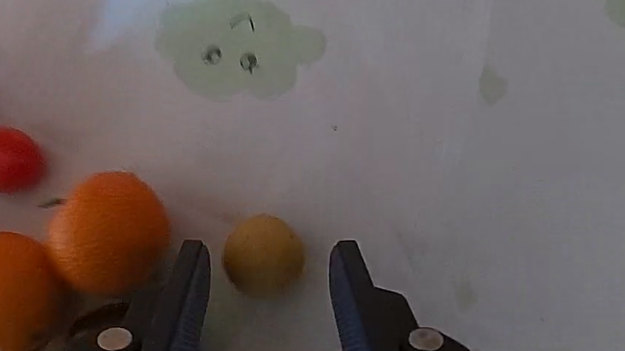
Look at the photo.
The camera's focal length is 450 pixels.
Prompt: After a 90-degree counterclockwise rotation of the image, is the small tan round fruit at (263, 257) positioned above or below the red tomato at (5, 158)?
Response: above

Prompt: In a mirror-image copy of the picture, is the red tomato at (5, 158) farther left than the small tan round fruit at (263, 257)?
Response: no

